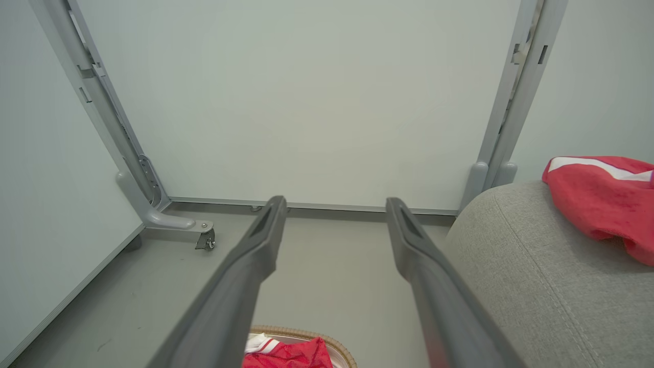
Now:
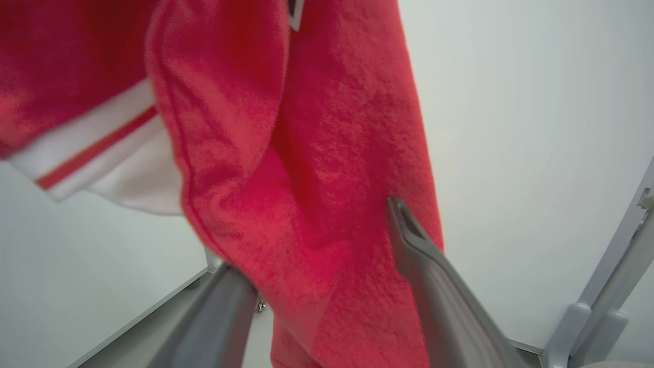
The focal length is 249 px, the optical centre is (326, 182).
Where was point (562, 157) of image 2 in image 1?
[448, 30]
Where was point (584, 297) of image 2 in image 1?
[481, 156]
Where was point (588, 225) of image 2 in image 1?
[476, 91]
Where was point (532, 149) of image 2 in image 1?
[421, 26]
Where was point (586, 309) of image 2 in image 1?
[485, 167]
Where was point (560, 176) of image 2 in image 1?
[448, 49]
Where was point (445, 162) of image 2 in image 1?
[348, 56]
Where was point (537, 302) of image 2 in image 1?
[446, 171]
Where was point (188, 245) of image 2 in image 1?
[112, 202]
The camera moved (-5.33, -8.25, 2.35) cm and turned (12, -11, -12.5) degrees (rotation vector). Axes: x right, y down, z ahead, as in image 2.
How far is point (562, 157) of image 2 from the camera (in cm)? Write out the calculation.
Match in image 1: (448, 30)
Lens distortion: too large to triangulate
Estimated depth ~ 42.2 cm
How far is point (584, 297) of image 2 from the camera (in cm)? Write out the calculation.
Match in image 1: (481, 156)
Lens distortion: too large to triangulate
Estimated depth ~ 45.8 cm
